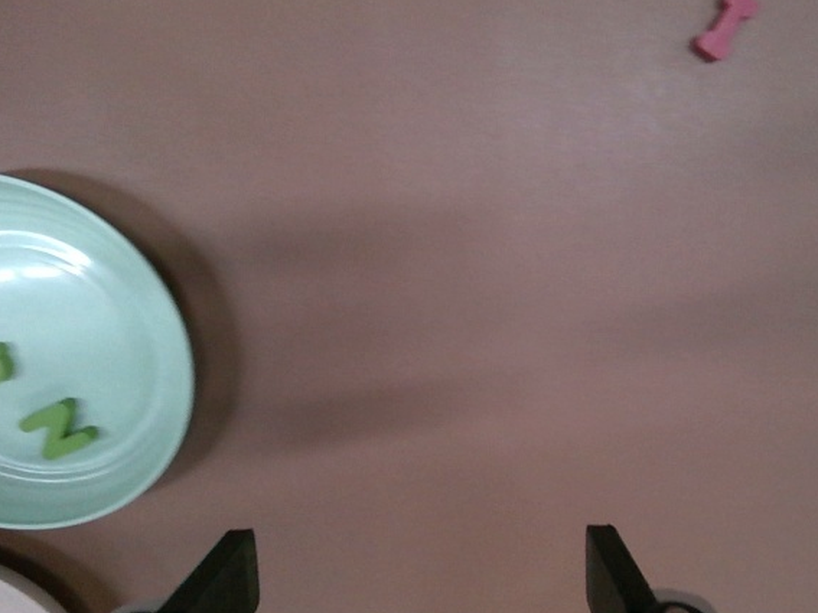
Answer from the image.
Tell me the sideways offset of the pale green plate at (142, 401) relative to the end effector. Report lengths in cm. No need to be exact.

17 centimeters left.

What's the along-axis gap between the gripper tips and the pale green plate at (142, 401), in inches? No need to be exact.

Approx. 6 inches.

